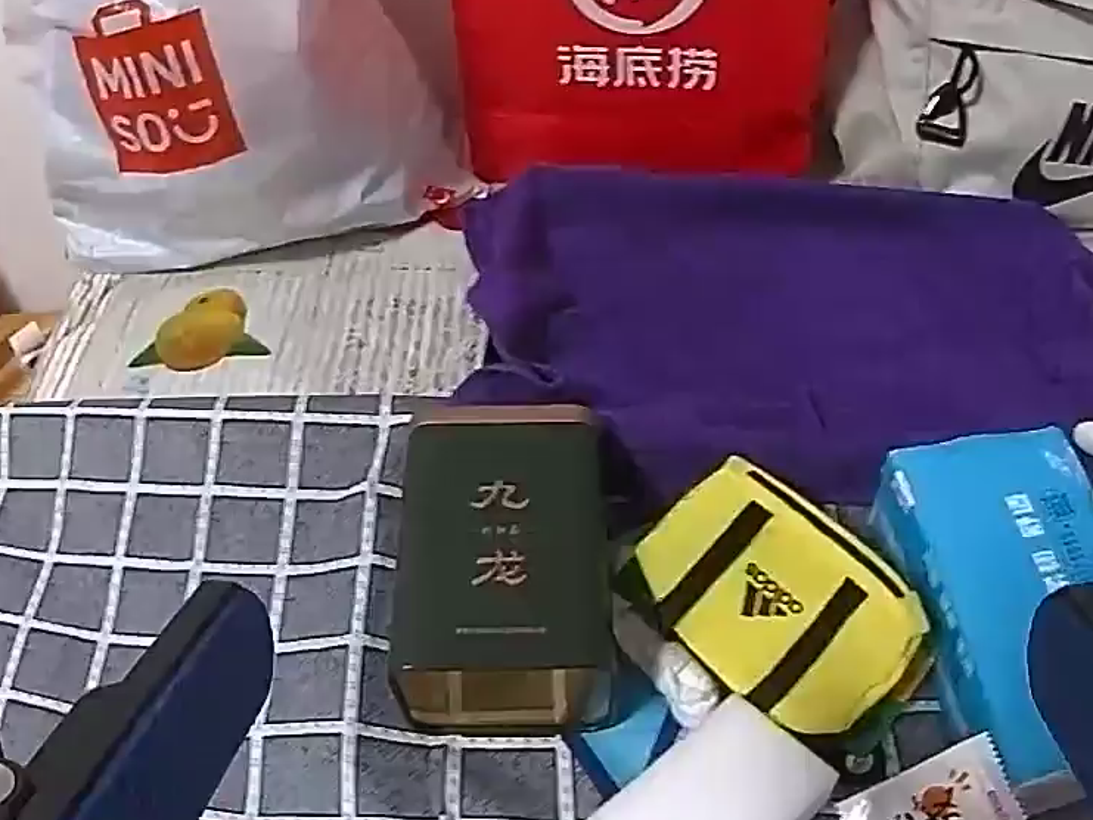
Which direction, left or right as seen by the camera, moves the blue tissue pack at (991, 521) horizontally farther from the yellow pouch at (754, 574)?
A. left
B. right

B

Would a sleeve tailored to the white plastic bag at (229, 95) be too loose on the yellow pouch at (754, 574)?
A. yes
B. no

A

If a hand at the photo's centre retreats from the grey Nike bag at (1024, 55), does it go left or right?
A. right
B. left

B

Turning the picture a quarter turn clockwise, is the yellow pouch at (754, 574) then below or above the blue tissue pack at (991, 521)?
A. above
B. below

A

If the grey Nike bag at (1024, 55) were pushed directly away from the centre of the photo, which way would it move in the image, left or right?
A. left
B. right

B

